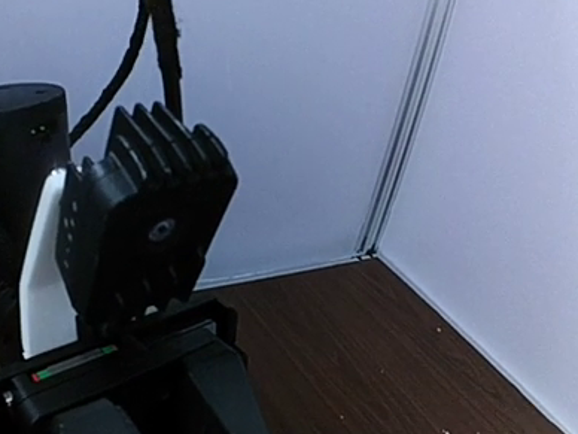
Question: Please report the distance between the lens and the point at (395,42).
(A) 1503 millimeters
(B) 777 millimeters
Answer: B

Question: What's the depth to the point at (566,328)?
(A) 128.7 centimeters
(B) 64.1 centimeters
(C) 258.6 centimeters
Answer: B

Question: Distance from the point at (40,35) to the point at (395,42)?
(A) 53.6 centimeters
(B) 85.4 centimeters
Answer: A

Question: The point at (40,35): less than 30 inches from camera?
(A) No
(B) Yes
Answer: B

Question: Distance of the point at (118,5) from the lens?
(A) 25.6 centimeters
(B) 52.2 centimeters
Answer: B

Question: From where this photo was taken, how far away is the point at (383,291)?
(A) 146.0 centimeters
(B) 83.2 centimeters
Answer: B

